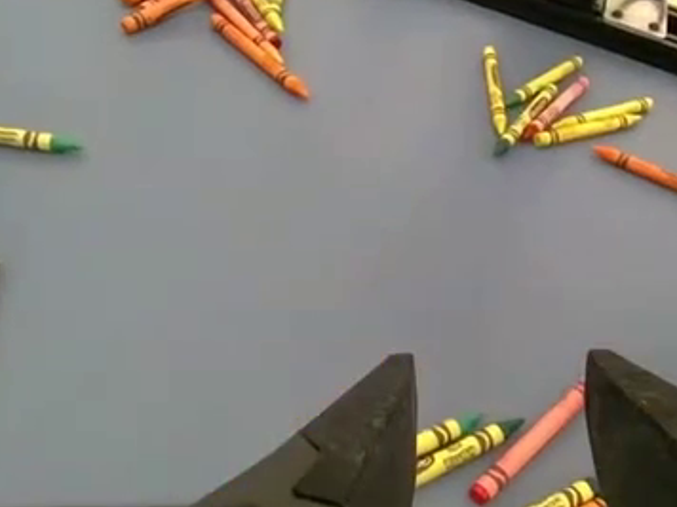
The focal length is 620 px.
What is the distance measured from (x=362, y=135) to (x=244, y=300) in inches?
5.24

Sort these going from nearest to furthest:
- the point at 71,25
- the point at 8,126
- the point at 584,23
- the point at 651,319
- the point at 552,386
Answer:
the point at 552,386
the point at 651,319
the point at 8,126
the point at 71,25
the point at 584,23

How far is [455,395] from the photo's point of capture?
26.3cm

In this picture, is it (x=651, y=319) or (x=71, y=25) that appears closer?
(x=651, y=319)

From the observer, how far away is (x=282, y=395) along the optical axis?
0.847 feet

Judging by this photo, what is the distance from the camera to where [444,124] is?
0.382 metres

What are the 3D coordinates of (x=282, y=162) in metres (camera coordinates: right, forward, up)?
(-0.029, 0.348, 0.049)

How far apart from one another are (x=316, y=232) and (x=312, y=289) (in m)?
0.035

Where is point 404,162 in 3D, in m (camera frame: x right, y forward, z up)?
(0.038, 0.357, 0.052)

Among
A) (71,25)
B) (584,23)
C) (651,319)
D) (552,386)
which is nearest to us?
(552,386)

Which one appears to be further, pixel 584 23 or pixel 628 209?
pixel 584 23

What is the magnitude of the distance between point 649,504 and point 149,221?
27.7 cm

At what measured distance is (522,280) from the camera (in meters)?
0.308

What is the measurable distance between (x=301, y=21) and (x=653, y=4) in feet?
0.919

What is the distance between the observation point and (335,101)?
38.7 cm

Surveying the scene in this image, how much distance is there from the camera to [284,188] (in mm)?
335

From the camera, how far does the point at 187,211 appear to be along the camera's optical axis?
0.319m

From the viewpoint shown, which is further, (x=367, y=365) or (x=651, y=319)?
(x=651, y=319)

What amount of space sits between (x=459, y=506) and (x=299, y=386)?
0.081m

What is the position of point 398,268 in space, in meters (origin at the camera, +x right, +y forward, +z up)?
(0.030, 0.306, -0.008)

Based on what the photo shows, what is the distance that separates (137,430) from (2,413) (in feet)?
0.158

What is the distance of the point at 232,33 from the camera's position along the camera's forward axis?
1.342 feet

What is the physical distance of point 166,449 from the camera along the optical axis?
0.242 meters
